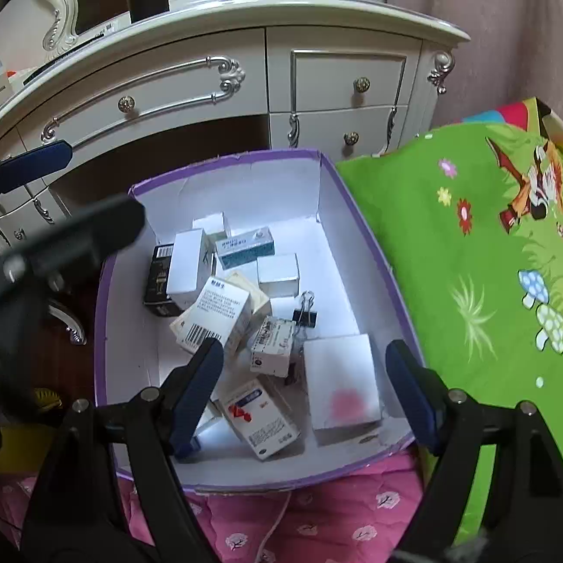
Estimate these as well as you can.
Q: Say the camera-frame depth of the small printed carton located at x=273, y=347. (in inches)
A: Somewhere near 8.8 in.
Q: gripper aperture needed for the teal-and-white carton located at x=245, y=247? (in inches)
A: Somewhere near 1.5 in.
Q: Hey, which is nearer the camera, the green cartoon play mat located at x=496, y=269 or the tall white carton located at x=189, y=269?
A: the green cartoon play mat
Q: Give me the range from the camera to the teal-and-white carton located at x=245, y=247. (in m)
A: Its depth is about 0.313 m.
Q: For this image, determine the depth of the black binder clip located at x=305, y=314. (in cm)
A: Roughly 28.9 cm from the viewpoint.
